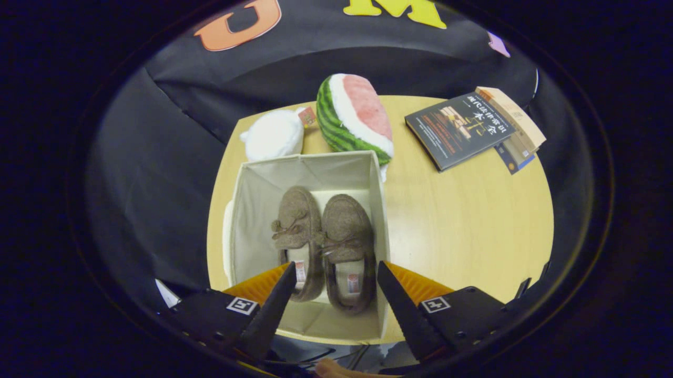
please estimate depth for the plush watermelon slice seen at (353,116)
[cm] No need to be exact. 27 cm
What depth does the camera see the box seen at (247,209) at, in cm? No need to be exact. 22 cm
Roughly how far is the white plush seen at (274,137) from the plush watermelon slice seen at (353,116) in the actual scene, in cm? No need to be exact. 16 cm
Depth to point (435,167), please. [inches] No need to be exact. 14 in
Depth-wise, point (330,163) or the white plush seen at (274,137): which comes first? point (330,163)
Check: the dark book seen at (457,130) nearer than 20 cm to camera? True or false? false
